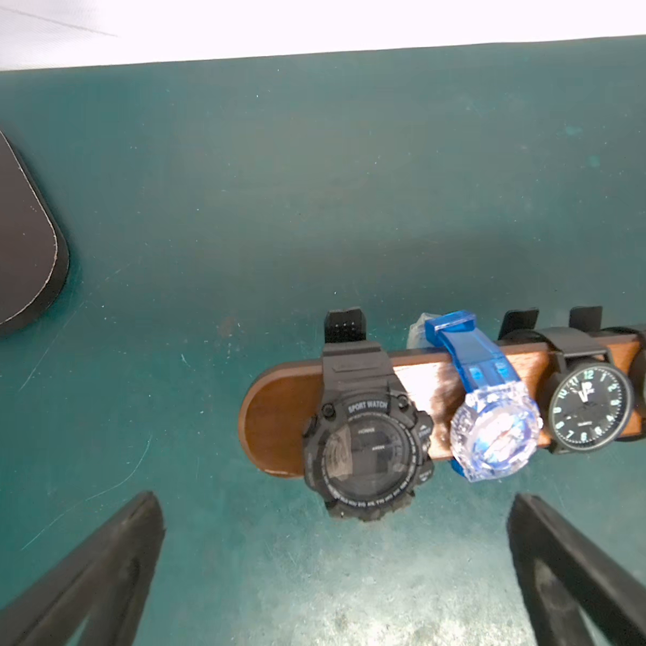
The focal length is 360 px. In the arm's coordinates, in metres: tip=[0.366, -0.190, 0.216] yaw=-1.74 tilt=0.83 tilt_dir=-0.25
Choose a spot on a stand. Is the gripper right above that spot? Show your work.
Stand: at (278, 411)
Where the gripper would land: (326, 498)
Gap right in the image ≈ -0.020 m
Gap up in the image ≈ 0.031 m
Image right, in the arm's axes = (cos(yaw), sin(yaw)) = (cos(-1.74), sin(-1.74)) = (-0.168, -0.986)
Image up, in the arm's axes = (-sin(yaw), cos(yaw)) = (0.986, -0.168)
Move = gap right · image right + gap up · image up = -0.020 · (-0.168, -0.986) + 0.031 · (0.986, -0.168) = (0.034, 0.015) m
Target = tip + move = (0.366, -0.190) + (0.034, 0.015) = (0.400, -0.175) m
Distance to move = √(0.034² + 0.015²) = 0.037 m
Lined up (within 0.02 m)? 0.037 ≥ 0.02, so no
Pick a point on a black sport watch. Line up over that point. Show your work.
Black sport watch: at (368, 447)
Where the gripper would land: (326, 498)
Gap right in the image ≈ 0.015 m
Gap up in the image ≈ 0.017 m
Image right, in the arm's axes = (cos(yaw), sin(yaw)) = (cos(-1.74), sin(-1.74)) = (-0.168, -0.986)
Image up, in the arm's axes = (-sin(yaw), cos(yaw)) = (0.986, -0.168)
Move = gap right · image right + gap up · image up = 0.015 · (-0.168, -0.986) + 0.017 · (0.986, -0.168) = (0.014, -0.018) m
Target = tip + move = (0.366, -0.190) + (0.014, -0.018) = (0.380, -0.208) m
Distance to move = √(0.014² + (-0.018)²) = 0.023 m
Lined up already (within 0.02 m)? 0.023 ≥ 0.02, so no
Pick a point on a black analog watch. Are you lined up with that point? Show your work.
Black analog watch: at (589, 408)
Where the gripper would land: (326, 498)
Gap right in the image ≈ 0.114 m
Gap up in the image ≈ 0.031 m
Image right, in the arm's axes = (cos(yaw), sin(yaw)) = (cos(-1.74), sin(-1.74)) = (-0.168, -0.986)
Image up, in the arm's axes = (-sin(yaw), cos(yaw)) = (0.986, -0.168)
Move = gap right · image right + gap up · image up = 0.114 · (-0.168, -0.986) + 0.031 · (0.986, -0.168) = (0.011, -0.118) m
Target = tip + move = (0.366, -0.190) + (0.011, -0.118) = (0.377, -0.308) m
Distance to move = √(0.011² + (-0.118)²) = 0.119 m
Lined up (within 0.02 m)? 0.119 ≥ 0.02, so no
